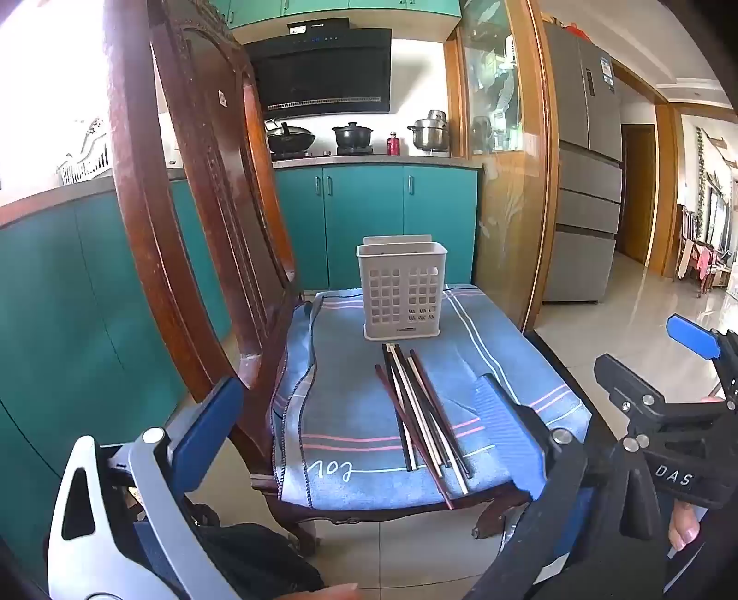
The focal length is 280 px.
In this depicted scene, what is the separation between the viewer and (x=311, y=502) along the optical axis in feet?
0.761

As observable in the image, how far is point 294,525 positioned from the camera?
0.985ft

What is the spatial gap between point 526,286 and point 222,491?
1279 mm

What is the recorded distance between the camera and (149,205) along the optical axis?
0.146 metres

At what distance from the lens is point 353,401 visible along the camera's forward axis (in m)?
0.358

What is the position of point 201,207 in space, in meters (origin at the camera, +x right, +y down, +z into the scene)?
(-0.160, -0.092, 0.249)

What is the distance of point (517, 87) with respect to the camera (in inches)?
32.24

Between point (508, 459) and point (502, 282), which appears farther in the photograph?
point (502, 282)

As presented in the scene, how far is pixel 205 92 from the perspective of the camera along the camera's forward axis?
8.94 inches

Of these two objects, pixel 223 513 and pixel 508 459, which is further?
pixel 223 513

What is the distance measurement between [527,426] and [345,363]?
37.3cm

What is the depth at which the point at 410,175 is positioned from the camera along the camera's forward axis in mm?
1379

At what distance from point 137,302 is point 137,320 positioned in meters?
0.054

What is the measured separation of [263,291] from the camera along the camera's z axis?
36.3 centimetres

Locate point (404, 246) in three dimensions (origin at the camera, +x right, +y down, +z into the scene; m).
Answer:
(0.084, -0.092, 0.498)

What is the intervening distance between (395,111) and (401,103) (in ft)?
0.267

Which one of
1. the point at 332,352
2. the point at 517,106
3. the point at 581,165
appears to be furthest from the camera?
the point at 581,165

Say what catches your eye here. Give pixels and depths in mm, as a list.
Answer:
- white slotted basket (400, 289): 459 mm
- wooden chair (217, 223): 265 mm
- blue striped towel (342, 406): 348 mm
